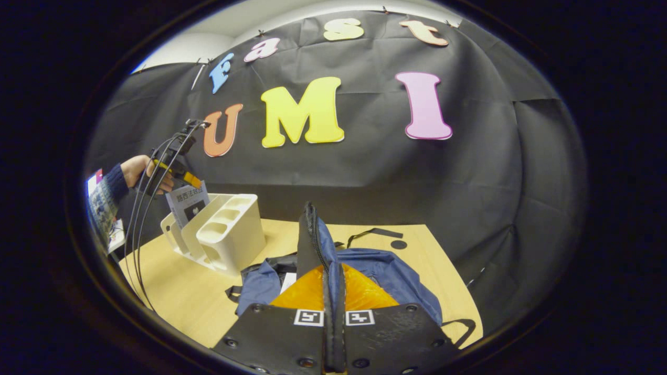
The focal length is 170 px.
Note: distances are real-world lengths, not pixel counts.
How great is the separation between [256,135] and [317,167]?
33.2 centimetres

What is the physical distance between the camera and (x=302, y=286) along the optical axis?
9.6 cm

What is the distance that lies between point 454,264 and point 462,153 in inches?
20.25

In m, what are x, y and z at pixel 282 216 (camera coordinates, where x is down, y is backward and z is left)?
(0.140, -0.725, 0.223)

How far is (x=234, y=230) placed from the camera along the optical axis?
1.195 feet

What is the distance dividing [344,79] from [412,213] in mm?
638

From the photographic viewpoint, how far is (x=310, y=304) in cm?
7.4

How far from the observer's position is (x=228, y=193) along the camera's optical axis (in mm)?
763

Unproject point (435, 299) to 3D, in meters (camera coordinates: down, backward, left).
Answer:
(0.241, -0.221, -0.205)

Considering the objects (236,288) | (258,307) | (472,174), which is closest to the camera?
(258,307)

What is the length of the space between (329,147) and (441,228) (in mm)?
552

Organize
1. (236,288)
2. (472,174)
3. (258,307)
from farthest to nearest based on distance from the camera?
(472,174) → (236,288) → (258,307)

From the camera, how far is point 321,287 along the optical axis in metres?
0.10

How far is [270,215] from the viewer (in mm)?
740

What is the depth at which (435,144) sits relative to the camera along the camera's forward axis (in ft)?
1.60

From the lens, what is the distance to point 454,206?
524mm

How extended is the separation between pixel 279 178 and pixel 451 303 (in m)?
0.73

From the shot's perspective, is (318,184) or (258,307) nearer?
(258,307)

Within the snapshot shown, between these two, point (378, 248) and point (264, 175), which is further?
point (264, 175)

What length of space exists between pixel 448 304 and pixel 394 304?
33.8 centimetres

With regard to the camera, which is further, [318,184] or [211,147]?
[211,147]

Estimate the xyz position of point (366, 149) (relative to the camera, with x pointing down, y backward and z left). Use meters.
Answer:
(-0.149, -0.564, -0.111)

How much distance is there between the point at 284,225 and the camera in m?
0.69
